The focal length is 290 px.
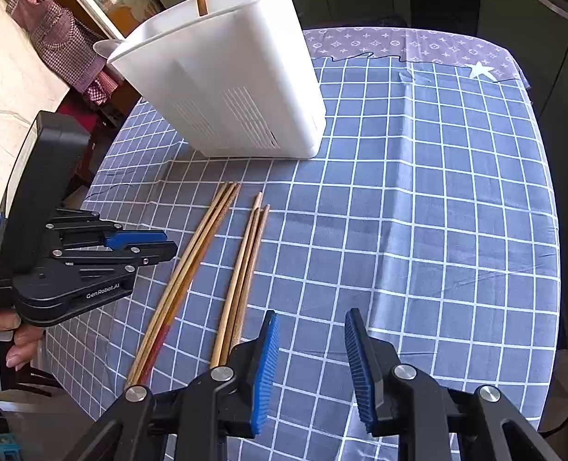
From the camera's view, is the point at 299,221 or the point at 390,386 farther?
the point at 299,221

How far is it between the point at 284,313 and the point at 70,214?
0.650 ft

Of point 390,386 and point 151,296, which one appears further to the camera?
point 151,296

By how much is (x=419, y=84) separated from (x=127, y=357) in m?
0.421

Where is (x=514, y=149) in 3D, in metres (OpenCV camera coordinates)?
(0.210, -0.081, 0.192)

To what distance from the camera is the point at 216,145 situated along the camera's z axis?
268mm

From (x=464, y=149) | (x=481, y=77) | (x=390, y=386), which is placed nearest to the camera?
(x=390, y=386)

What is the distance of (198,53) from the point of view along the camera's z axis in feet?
0.503

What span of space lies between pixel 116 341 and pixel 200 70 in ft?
0.896

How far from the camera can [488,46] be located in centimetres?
24.7

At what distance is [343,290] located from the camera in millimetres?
202

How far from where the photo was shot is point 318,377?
0.183 metres

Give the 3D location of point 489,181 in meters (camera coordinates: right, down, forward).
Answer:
(0.170, -0.045, 0.192)

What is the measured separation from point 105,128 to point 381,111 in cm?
162.1

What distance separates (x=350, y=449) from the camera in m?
0.154

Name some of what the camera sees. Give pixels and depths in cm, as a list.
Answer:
- kitchen table (450, 224): 19.2 cm

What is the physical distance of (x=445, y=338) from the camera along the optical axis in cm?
16.4

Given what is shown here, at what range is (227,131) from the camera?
0.240 metres
